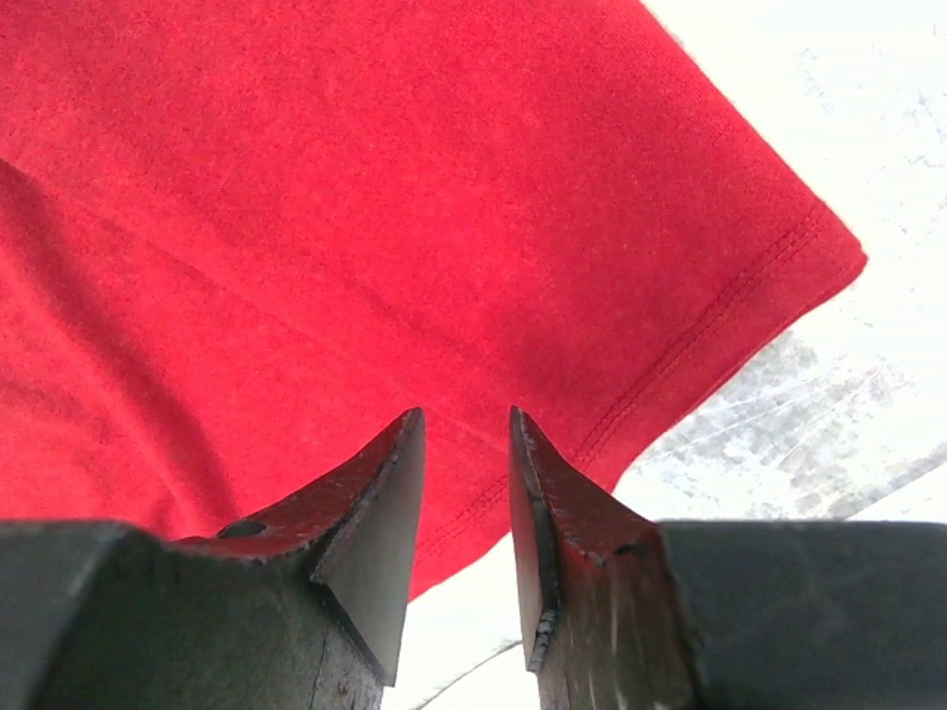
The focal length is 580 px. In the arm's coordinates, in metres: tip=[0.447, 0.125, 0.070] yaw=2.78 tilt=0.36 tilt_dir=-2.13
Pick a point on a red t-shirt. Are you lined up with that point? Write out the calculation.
Red t-shirt: pixel (293, 222)
Going straight down, the gripper lands at: (458, 330)
Gap right in the picture ≈ -0.048 m
Gap up in the picture ≈ 0.039 m
Picture right, in the arm's axes = (cos(yaw), sin(yaw)) = (cos(2.78), sin(2.78)) = (-0.935, 0.354)
Picture up, in the arm's axes = (-sin(yaw), cos(yaw)) = (-0.354, -0.935)
Move = gap right · picture right + gap up · picture up = -0.048 · (-0.935, 0.354) + 0.039 · (-0.354, -0.935) = (0.031, -0.053) m
Target = tip + move = (0.447, 0.125) + (0.031, -0.053) = (0.478, 0.072) m
Distance to move = √(0.031² + (-0.053)²) = 0.061 m
Lined up (within 0.02 m)? 0.061 ≥ 0.02, so no
